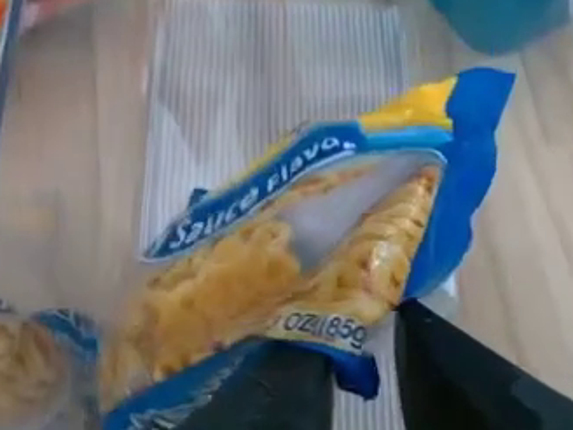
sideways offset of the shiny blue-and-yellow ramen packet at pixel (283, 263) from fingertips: left by 1.6 cm
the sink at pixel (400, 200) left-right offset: not in view
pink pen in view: no
